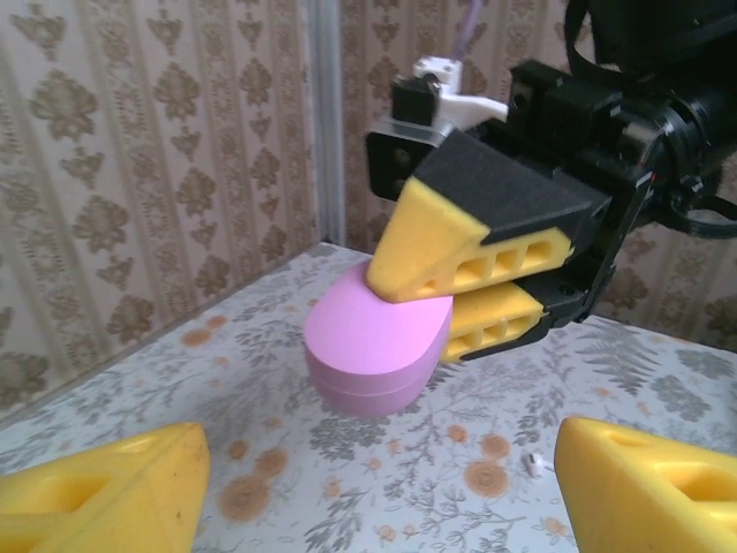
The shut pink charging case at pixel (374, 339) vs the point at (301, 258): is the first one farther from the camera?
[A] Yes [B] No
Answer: [B] No
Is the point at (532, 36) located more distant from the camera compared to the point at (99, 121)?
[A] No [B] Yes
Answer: [B] Yes
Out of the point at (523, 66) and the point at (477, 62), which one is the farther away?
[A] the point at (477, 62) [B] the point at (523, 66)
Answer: [A] the point at (477, 62)
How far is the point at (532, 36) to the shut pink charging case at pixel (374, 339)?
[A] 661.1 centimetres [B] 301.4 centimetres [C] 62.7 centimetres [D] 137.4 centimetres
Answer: [C] 62.7 centimetres
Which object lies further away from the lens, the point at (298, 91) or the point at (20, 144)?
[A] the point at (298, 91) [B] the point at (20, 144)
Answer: [A] the point at (298, 91)
